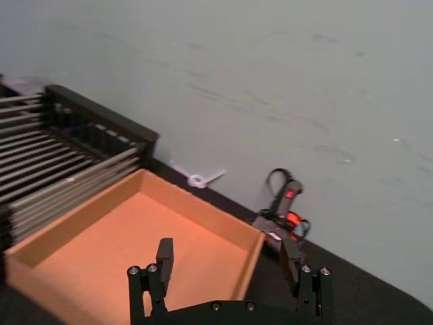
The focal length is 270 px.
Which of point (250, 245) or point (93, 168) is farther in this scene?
point (250, 245)

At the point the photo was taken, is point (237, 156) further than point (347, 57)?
Yes

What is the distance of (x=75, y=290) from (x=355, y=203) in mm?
363

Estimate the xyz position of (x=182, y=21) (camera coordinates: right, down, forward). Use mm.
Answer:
(-53, -214, 391)

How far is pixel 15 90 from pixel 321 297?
1.846ft

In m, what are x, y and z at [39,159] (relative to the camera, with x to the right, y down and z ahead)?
(-0.265, -0.010, 0.390)

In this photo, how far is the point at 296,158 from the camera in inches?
15.39

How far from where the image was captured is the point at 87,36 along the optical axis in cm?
47.1

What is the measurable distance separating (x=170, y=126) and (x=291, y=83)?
21.3 centimetres

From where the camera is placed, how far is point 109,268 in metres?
0.287

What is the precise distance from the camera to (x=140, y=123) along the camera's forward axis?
0.486m

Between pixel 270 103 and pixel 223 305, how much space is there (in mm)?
310

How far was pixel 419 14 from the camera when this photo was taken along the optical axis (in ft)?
0.941

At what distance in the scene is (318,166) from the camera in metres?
0.382

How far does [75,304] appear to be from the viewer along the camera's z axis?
0.695 ft

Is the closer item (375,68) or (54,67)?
(375,68)

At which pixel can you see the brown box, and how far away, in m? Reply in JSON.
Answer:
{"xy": [136, 251], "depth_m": 0.317}

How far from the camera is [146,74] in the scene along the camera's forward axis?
0.446m
